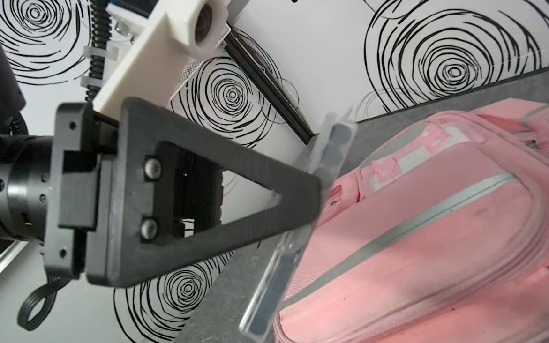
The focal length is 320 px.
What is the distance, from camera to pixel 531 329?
18.7 cm

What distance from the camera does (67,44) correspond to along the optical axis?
0.683 metres

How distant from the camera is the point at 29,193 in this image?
5.28 inches

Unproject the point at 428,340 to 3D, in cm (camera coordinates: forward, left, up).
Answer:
(20.9, -9.7, -10.2)

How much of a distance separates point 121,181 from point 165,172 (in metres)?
0.017

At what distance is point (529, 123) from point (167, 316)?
2.496 feet

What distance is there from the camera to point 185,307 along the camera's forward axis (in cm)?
77.0

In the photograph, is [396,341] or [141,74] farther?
[396,341]

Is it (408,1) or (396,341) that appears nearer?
(396,341)

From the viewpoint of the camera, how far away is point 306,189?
0.390 ft

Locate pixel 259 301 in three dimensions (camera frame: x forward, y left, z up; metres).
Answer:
(0.121, 0.007, -0.048)

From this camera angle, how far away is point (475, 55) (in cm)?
59.4

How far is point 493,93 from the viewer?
1.778 feet

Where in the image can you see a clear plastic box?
[289, 257]

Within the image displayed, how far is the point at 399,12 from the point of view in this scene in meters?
0.617

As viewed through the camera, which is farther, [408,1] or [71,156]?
[408,1]

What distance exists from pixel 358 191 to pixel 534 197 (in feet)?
0.669

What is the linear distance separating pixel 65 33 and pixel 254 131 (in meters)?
0.517
